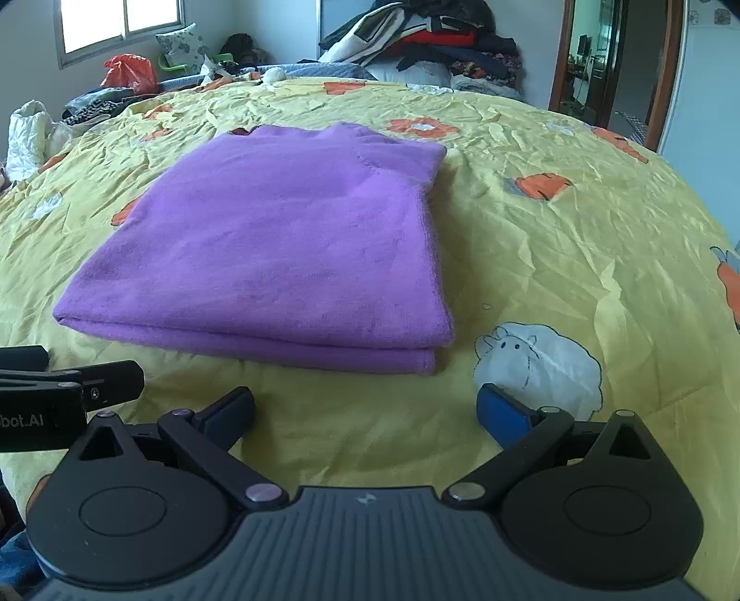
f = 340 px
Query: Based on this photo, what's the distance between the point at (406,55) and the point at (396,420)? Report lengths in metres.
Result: It comes to 2.100 metres.
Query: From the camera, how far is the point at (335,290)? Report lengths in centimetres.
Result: Depth: 16.5 centimetres.
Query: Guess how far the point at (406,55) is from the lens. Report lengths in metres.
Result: Maybe 1.584 metres.
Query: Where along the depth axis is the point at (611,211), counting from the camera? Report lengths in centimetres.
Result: Its depth is about 27.4 centimetres.
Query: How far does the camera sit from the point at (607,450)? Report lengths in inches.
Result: Depth: 2.4 inches.
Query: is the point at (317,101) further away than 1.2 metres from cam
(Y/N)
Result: N
